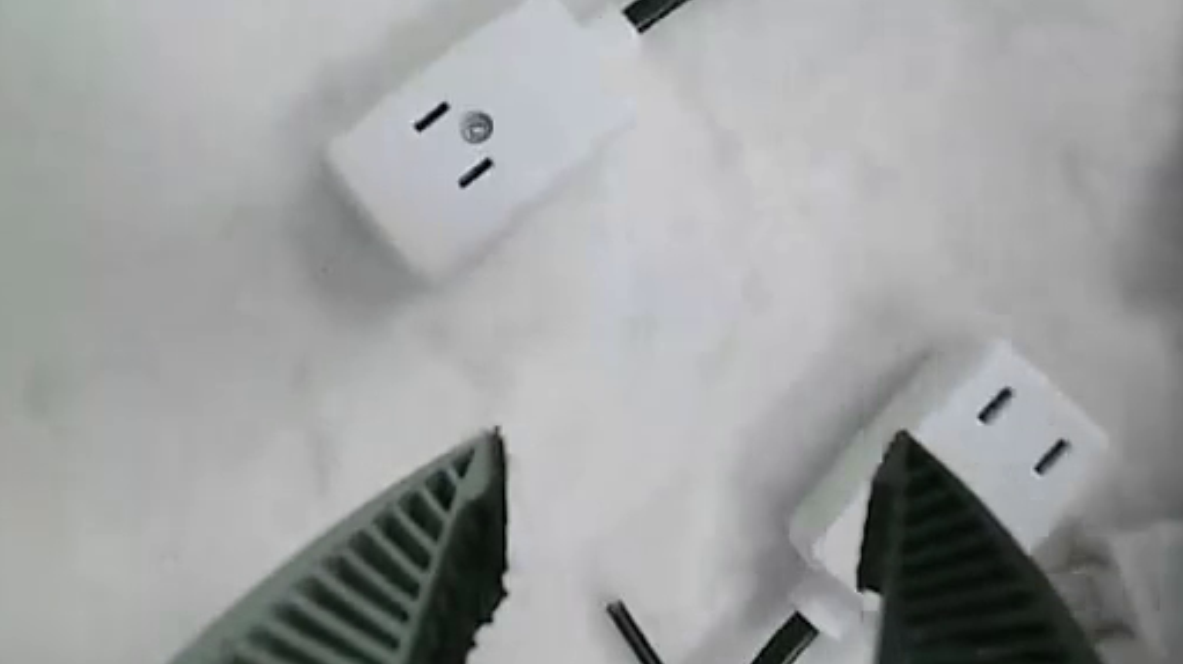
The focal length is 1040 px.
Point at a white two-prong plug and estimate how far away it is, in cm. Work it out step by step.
Location: (524, 98)
Edge pixels: (374, 222), (623, 18)
Size in the image = sqrt((623 - 374)**2 + (222 - 18)**2) = 322 px
Physical size ~ 6.2 cm
Distance from the camera = focal length * physical size / size in the image = 1040 * 6.2 / 322 = 20.0 cm
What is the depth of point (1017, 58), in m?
0.202
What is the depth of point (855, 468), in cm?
19.8
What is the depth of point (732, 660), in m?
0.198
